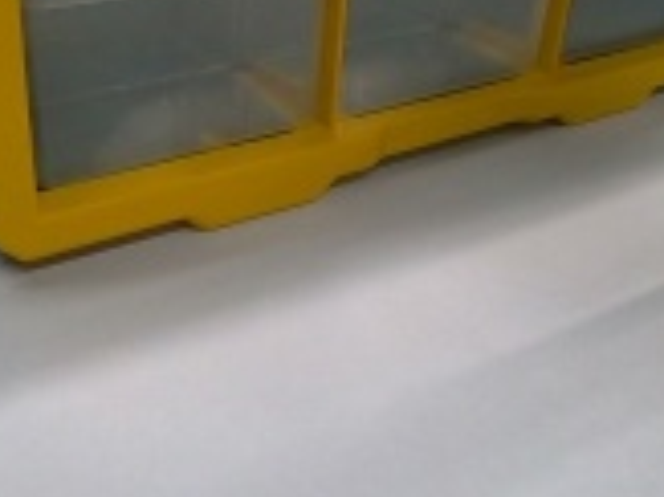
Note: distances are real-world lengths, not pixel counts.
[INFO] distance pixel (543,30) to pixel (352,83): 10 cm
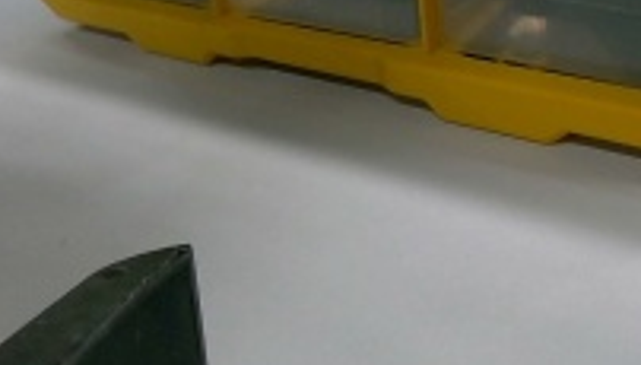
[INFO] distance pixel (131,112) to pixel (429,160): 15 cm
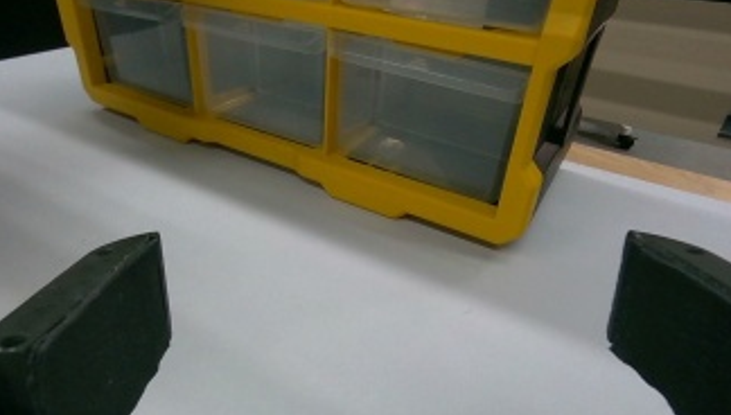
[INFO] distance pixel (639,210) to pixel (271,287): 26 cm
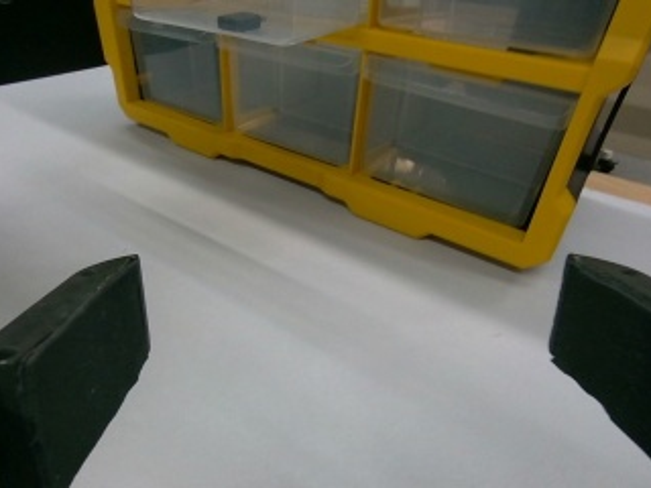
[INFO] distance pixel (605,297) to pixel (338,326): 15 cm
